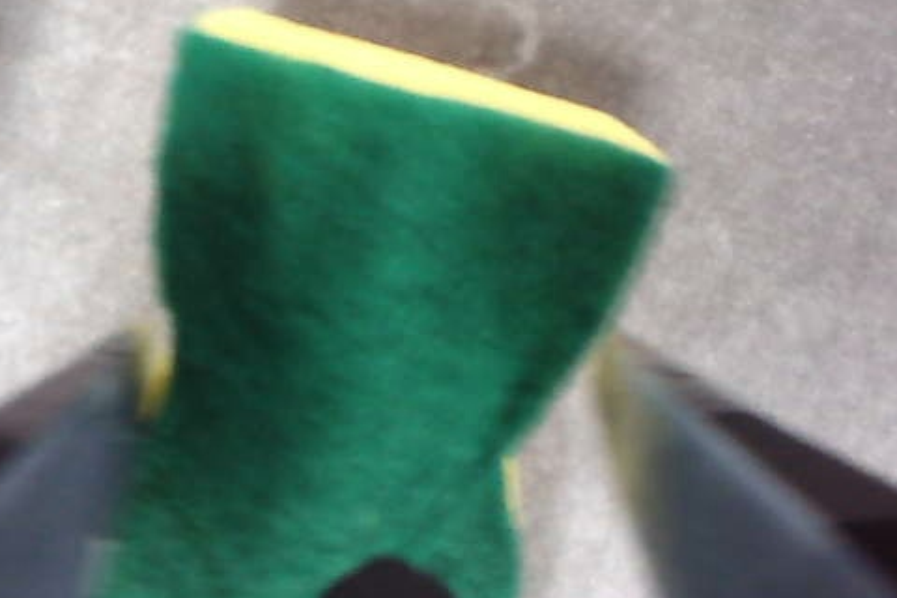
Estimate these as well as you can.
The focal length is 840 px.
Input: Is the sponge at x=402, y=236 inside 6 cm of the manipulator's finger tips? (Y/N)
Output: Y
